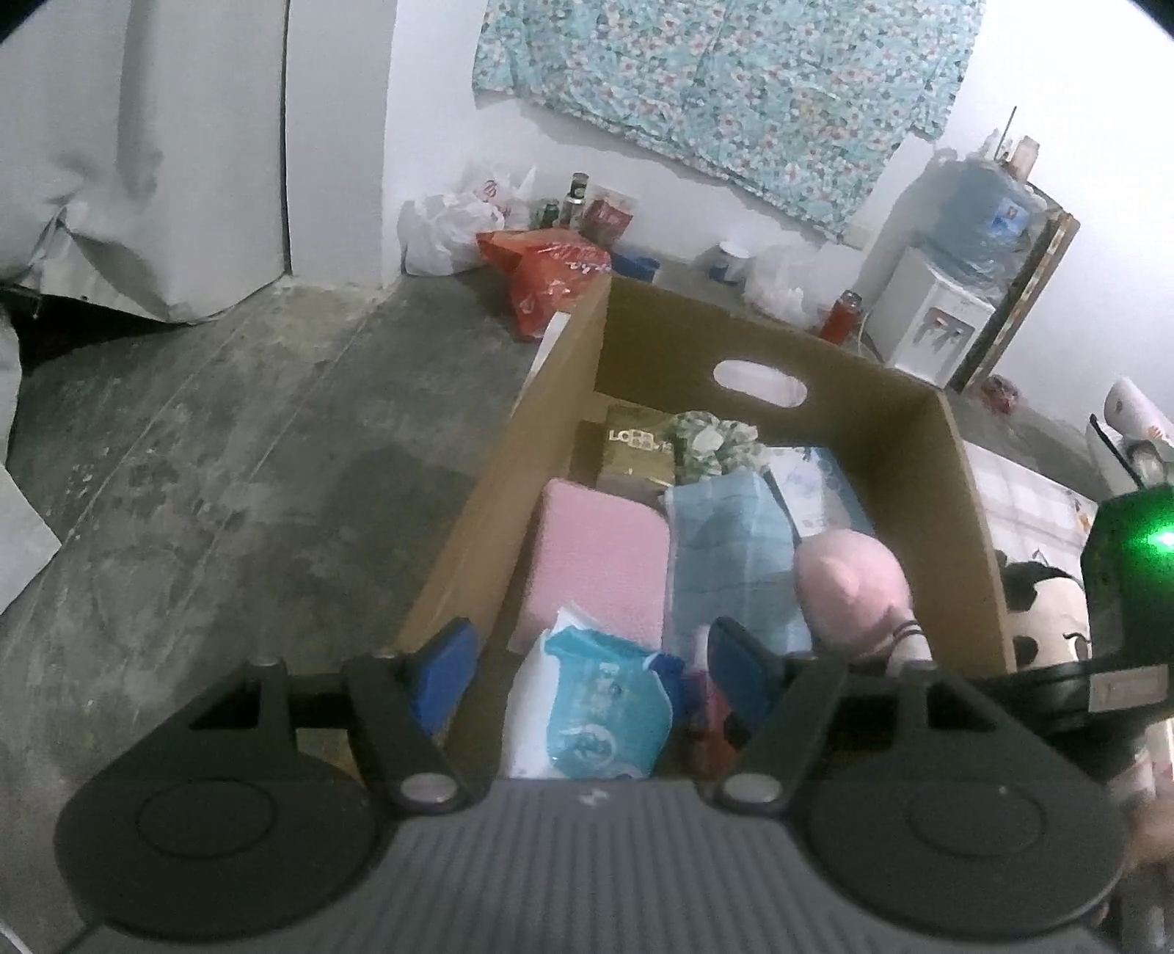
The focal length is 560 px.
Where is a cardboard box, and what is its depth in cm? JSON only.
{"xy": [633, 343], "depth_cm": 44.0}
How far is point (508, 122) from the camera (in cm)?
135.6
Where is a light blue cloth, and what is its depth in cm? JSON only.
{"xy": [731, 564], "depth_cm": 32.8}
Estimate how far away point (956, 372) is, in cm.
157.9
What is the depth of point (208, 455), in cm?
80.9
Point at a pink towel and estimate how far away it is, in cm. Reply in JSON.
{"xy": [601, 548], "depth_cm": 34.3}
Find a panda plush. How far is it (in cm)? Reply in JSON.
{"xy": [1045, 601], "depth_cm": 28.3}
